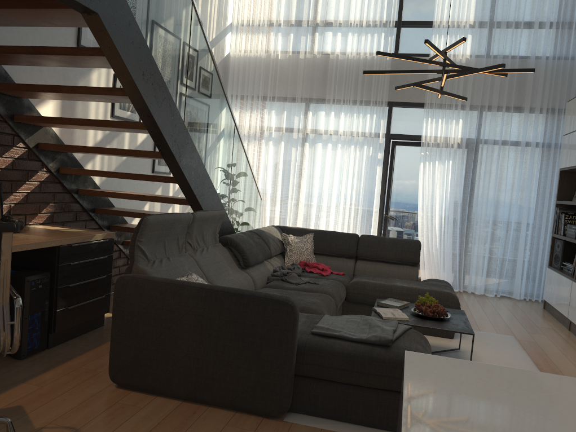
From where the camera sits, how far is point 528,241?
639cm

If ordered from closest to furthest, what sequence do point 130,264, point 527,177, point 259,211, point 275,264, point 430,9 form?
point 130,264, point 275,264, point 259,211, point 527,177, point 430,9

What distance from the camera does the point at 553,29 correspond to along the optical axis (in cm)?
622

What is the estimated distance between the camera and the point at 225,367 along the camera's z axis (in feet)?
8.68

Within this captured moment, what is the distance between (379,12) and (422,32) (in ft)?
2.21

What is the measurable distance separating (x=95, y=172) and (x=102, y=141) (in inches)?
28.5

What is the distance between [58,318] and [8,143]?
130cm

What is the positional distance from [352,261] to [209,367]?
9.28 ft

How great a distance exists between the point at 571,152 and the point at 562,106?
0.99m

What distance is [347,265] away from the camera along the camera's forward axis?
5.22 m

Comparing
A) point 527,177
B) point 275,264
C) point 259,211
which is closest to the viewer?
point 275,264

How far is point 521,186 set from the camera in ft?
21.2

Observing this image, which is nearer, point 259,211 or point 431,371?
point 431,371

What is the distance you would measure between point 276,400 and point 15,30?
3.07 m

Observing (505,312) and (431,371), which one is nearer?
(431,371)

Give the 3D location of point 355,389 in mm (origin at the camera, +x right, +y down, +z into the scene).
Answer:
(350, 905, 2610)

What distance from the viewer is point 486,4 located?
6325 mm

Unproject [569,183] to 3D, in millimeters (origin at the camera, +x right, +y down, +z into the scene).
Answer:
(3333, -384, 5925)

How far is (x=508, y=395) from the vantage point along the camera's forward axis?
102 centimetres

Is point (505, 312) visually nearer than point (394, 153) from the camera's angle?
Yes

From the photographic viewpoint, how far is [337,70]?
7.00 meters

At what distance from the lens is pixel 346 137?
6.88 m

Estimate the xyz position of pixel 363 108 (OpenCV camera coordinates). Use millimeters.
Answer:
(1027, -1461, 6800)
